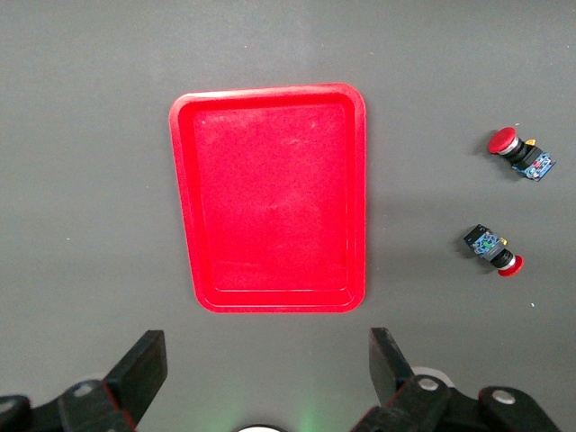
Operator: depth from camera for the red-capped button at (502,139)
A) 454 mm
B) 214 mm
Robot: A
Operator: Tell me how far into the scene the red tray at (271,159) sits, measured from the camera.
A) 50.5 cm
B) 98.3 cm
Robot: A
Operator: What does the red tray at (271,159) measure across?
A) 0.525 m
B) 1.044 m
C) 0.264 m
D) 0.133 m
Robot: C
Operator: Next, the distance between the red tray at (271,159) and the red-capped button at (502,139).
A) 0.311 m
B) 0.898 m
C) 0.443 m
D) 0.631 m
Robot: A
